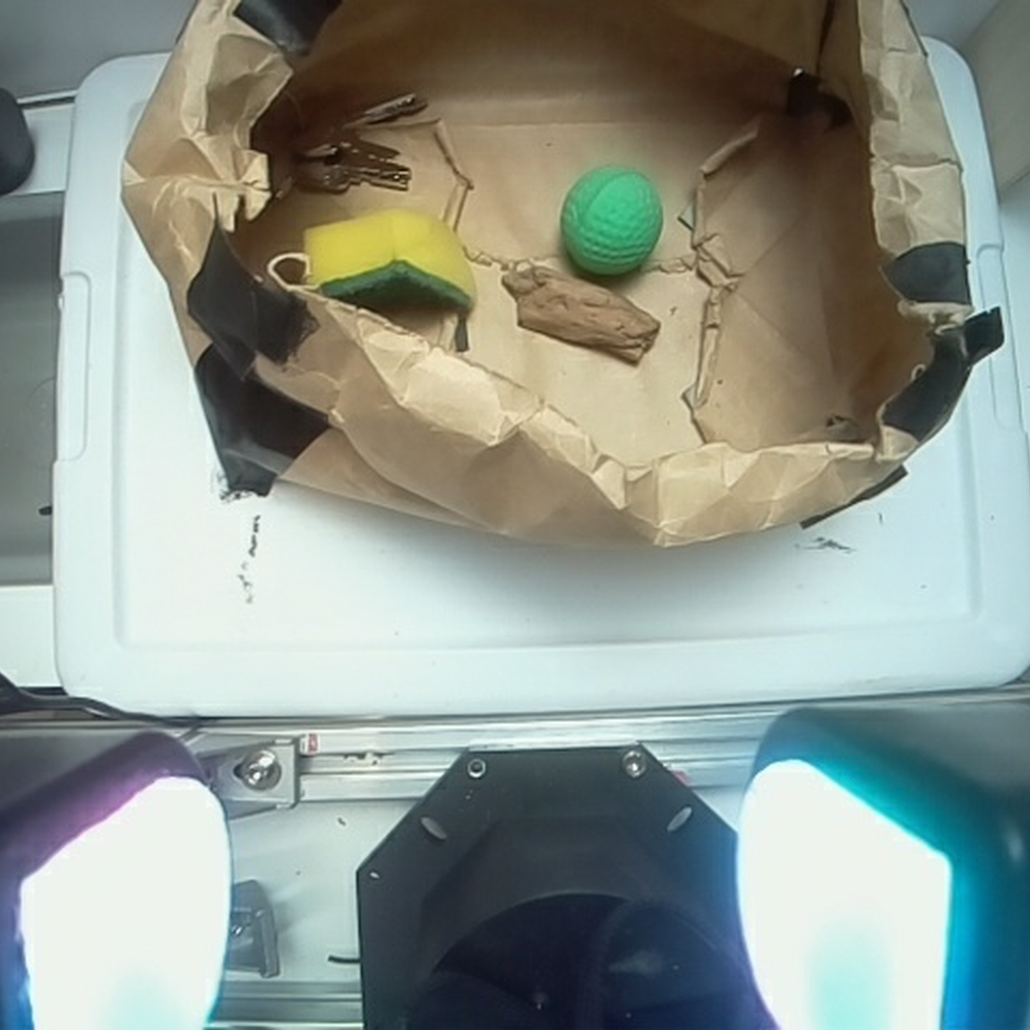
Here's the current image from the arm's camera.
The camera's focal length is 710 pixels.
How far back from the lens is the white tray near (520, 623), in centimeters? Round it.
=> 29 cm
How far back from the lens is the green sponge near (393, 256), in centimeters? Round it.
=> 26 cm
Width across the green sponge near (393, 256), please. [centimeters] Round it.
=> 4 cm
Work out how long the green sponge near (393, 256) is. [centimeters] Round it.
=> 7 cm
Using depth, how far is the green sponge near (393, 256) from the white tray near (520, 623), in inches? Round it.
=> 6 in
